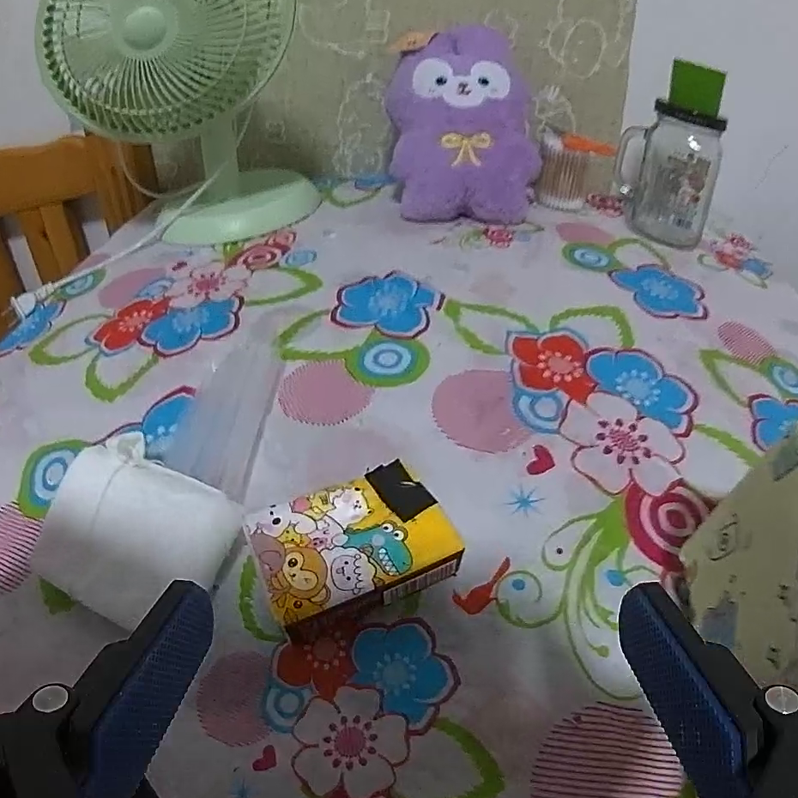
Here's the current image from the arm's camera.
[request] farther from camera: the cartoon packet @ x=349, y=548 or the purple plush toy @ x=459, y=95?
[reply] Measured from the camera, the farther of the cartoon packet @ x=349, y=548 and the purple plush toy @ x=459, y=95 is the purple plush toy.
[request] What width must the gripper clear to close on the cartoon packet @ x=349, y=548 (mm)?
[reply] To fit around the cartoon packet @ x=349, y=548, the fingers should spread 73mm.
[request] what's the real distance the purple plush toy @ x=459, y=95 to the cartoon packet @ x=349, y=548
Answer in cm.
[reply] The cartoon packet @ x=349, y=548 lies at a distance from the purple plush toy @ x=459, y=95 of about 42.0cm.
